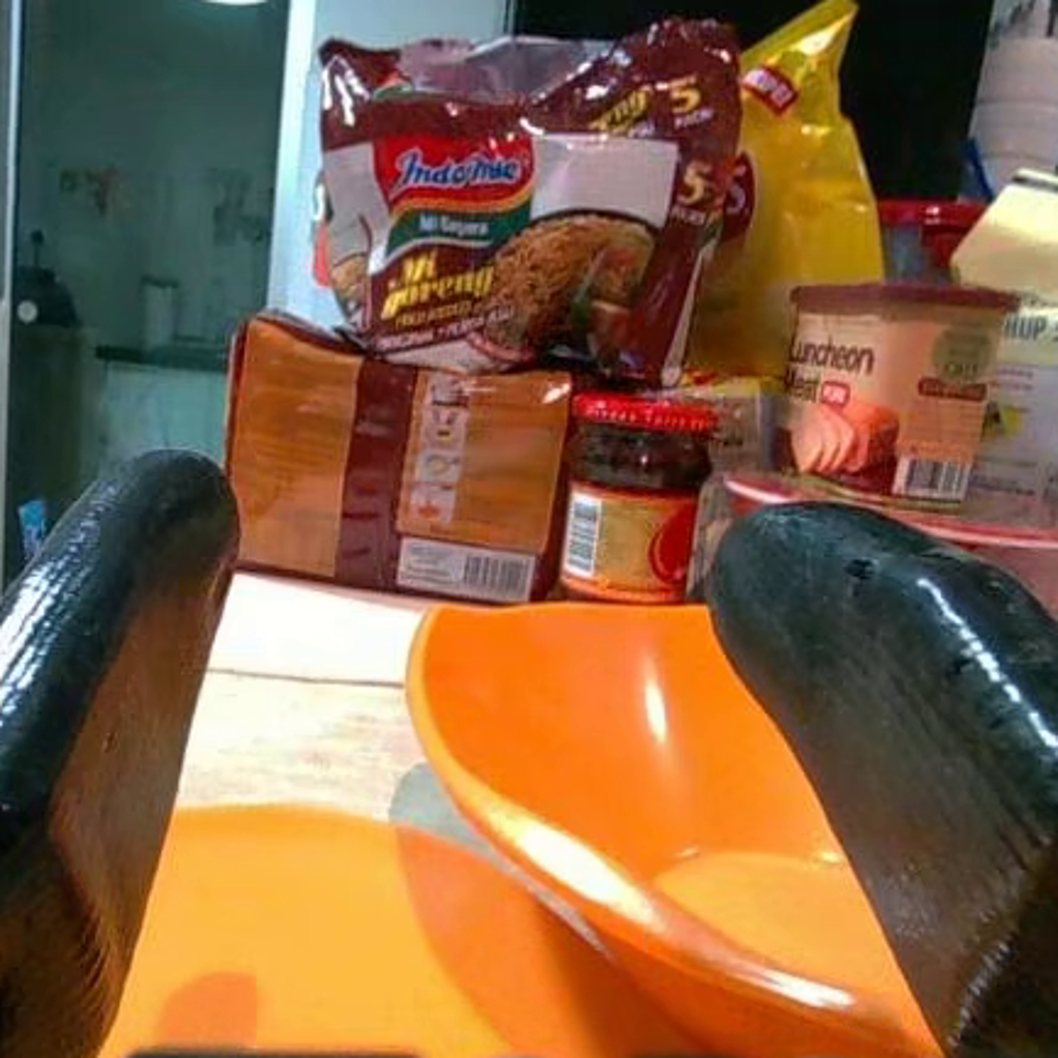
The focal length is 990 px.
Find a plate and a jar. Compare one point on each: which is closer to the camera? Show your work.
Plate: pixel (306, 929), depth ≈ 19.7 cm
Jar: pixel (638, 448), depth ≈ 41.3 cm
Comparison: 19.7 < 41.3
Closer: plate
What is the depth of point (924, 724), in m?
0.07
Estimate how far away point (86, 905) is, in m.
0.06
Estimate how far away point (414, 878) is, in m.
0.21
